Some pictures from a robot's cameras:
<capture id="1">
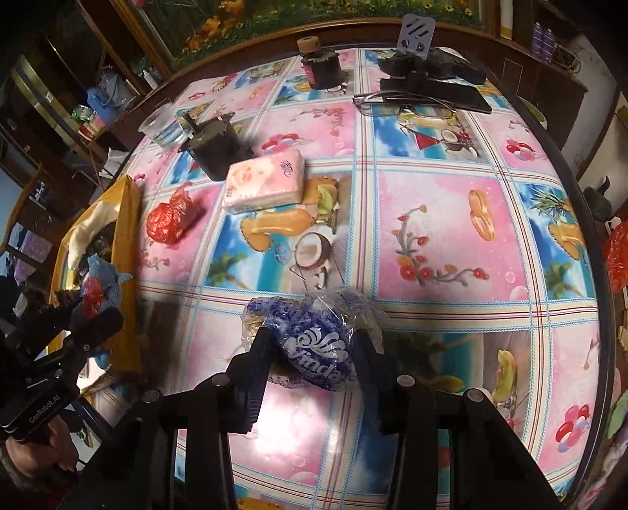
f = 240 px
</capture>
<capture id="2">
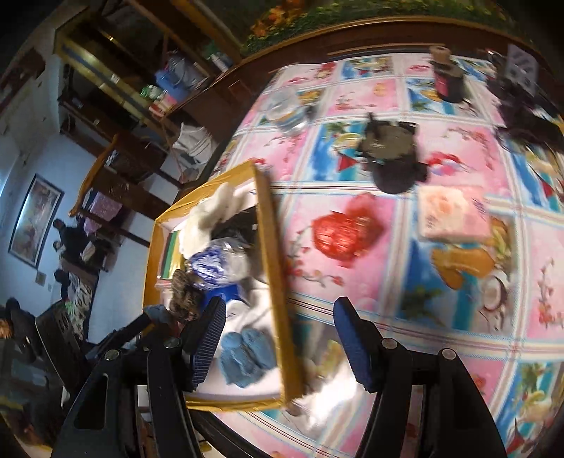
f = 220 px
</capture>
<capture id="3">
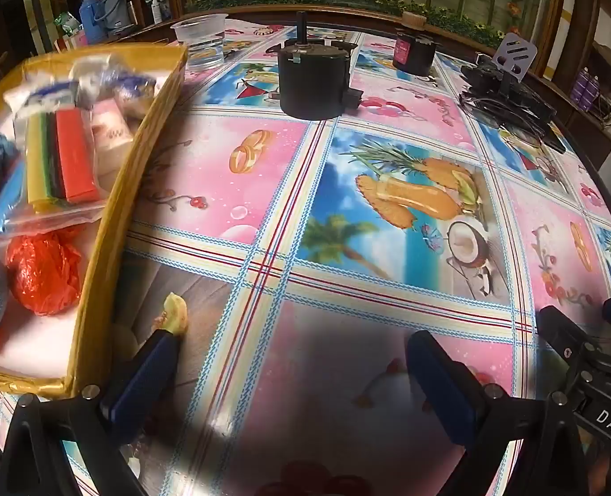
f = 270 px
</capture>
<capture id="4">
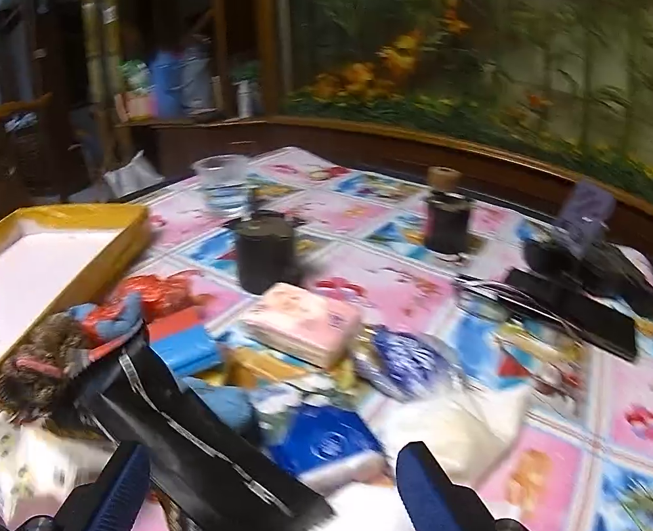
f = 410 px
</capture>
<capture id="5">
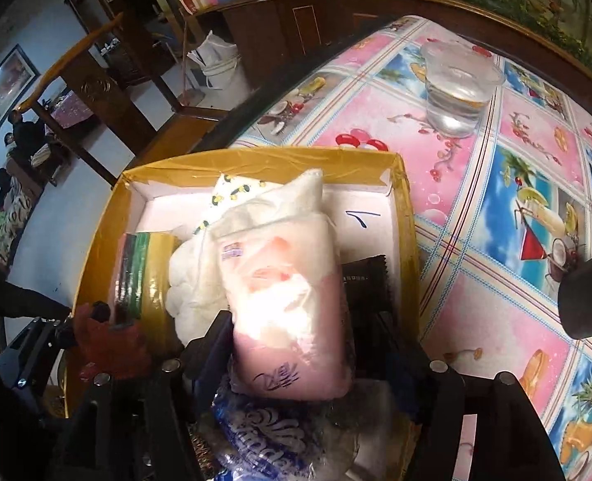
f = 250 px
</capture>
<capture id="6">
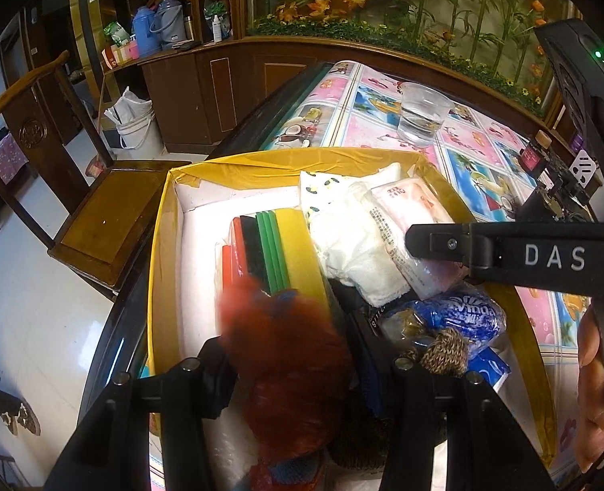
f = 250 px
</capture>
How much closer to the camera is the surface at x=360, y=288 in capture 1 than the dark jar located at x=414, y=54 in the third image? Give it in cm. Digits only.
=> 10.6
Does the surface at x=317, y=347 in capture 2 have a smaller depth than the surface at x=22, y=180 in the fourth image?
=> Yes
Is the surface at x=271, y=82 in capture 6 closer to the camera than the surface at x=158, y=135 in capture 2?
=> Yes
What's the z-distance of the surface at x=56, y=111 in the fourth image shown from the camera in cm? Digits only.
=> 296.3
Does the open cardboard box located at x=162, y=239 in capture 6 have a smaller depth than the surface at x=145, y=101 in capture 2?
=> Yes
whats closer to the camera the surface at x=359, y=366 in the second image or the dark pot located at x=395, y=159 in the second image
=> surface at x=359, y=366 in the second image
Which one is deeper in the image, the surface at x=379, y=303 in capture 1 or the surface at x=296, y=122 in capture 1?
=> surface at x=296, y=122 in capture 1
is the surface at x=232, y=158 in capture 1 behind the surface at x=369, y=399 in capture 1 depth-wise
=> Yes
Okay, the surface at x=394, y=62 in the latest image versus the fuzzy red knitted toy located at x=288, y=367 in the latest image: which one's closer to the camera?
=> fuzzy red knitted toy located at x=288, y=367 in the latest image
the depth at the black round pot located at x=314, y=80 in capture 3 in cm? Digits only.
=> 17.9
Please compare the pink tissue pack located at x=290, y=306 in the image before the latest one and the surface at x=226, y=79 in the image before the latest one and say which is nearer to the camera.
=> pink tissue pack located at x=290, y=306 in the image before the latest one
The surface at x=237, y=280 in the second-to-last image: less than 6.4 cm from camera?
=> No
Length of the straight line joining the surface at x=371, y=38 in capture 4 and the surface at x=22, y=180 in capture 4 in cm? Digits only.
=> 129.5
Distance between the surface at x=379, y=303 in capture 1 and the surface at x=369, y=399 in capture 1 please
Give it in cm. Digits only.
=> 9.6
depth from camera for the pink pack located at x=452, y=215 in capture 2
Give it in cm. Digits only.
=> 15.0
